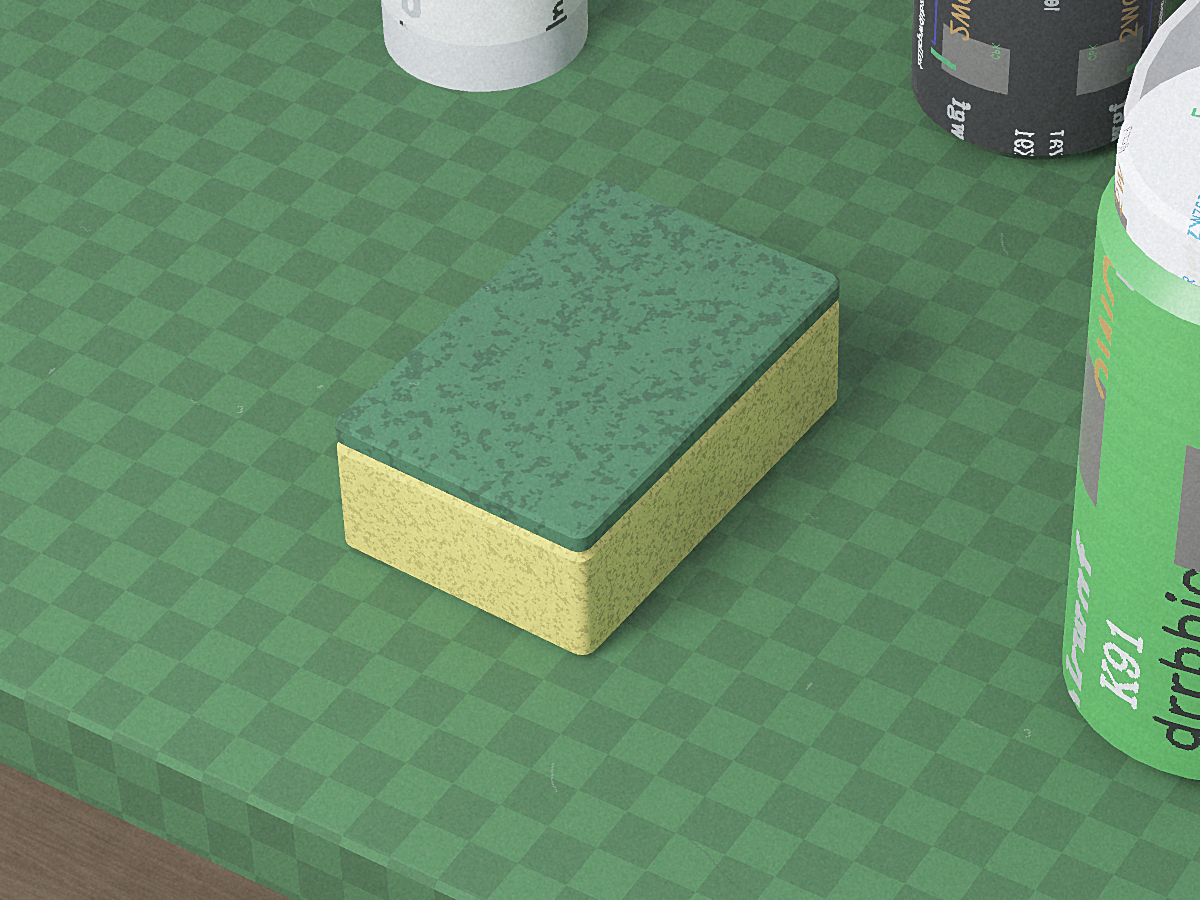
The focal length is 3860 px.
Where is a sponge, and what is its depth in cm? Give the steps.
Pixel: (589, 414)
Edge pixels: (422, 579), (750, 240)
Apparent size = sqrt((750 - 422)^2 + (579 - 240)^2) = 472 px
True size: about 11.4 cm
Depth = focal length * true size / apparent size = 3860 * 11.4 / 472 = 93.2 cm
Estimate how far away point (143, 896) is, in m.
1.817
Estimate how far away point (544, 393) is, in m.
0.875
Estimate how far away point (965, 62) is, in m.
0.978
